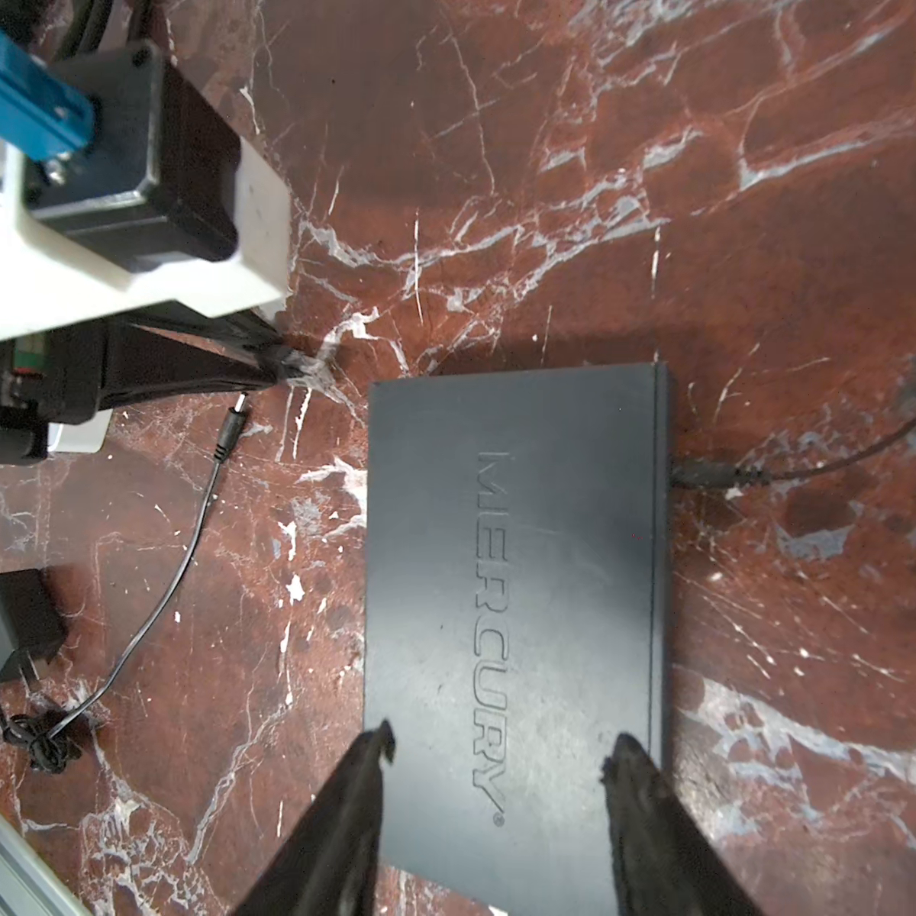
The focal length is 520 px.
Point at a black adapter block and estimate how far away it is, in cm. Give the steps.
Location: (15, 618)
Endpoints: (0, 573), (30, 663)
Size in pixels = √((30 - 0)² + (663 - 573)²) = 95 px
Physical size ≈ 5.2 cm
Distance = focal length · physical size / size in pixels = 520 · 5.2 / 95 = 28.5 cm
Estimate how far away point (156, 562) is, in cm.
27.4
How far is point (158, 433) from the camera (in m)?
0.274
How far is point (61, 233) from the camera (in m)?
0.107
